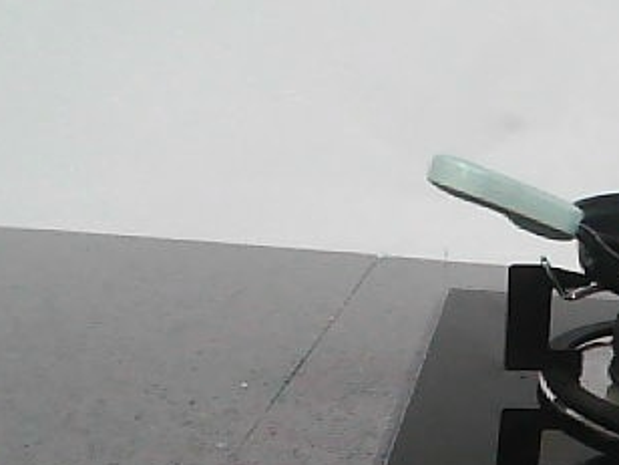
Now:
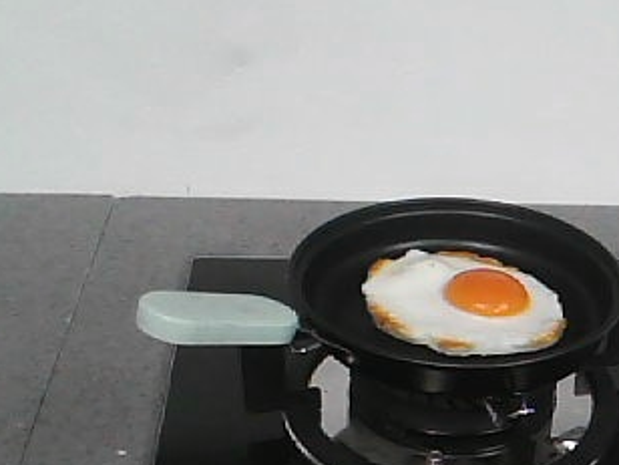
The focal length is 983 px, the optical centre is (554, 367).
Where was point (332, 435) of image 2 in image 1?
[593, 393]
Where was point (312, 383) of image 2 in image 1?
[574, 349]
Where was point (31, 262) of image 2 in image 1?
[300, 284]
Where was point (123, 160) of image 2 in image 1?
[392, 219]
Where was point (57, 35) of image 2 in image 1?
[353, 95]
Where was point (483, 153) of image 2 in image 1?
out of view
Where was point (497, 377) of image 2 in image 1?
out of view
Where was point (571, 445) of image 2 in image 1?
out of view
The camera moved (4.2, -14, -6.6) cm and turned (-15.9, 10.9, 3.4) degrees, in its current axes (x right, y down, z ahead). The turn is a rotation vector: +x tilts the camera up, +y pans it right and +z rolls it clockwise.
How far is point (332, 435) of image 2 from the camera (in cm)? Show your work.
In image 1: (593, 393)
Lens distortion: small
Corrected for the turn = (593, 393) rotated by (15.9, -10.9, -3.4) degrees = (395, 116)
Disparity in y = 116 - 435 = -319 px
Pixels from centre = 116 - 367 = -251 px
Depth = (focal length × move down - pixels from centre × move ahead) / disparity = (983 × (-14) - (-251) × (-6.6)) / (-319) = (-13762 - 1656.6) / (-319) = -15418.6 / (-319) = 48.3 cm
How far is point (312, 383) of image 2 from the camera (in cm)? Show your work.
In image 1: (574, 349)
Lens distortion: small
Corrected for the turn = (574, 349) rotated by (15.9, -10.9, -3.4) degrees = (371, 69)
Disparity in y = 69 - 383 = -314 px
Pixels from centre = 69 - 367 = -298 px
Depth = (focal length × move down - pixels from centre × move ahead) / disparity = (983 × (-14) - (-298) × (-6.6)) / (-314) = (-13762 - 1966.8) / (-314) = -15728.8 / (-314) = 50.1 cm
